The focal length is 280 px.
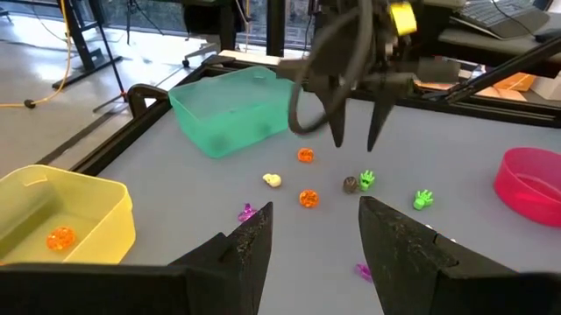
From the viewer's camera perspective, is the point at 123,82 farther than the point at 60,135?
Yes

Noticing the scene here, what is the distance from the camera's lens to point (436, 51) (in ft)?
2.683

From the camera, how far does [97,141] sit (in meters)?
1.836

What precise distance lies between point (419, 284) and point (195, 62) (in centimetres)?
323.0

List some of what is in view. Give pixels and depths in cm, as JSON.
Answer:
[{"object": "scattered trinkets", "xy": [306, 197], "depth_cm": 35.6}]

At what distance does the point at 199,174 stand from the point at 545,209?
43.5 centimetres

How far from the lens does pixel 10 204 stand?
279mm

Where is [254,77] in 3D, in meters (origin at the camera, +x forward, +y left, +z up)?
(0.531, 0.053, 0.156)

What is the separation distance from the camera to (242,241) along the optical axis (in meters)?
0.068

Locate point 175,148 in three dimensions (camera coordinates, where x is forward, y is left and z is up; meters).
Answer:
(0.432, 0.163, 0.019)

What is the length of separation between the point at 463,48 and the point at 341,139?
2.264ft

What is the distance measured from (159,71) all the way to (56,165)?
4.750 feet

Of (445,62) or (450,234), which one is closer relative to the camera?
(445,62)

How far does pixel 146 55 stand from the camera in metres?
3.062

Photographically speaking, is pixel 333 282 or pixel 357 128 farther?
pixel 357 128

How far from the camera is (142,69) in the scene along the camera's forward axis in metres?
2.772

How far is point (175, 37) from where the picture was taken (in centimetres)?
336.6

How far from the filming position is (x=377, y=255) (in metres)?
0.087
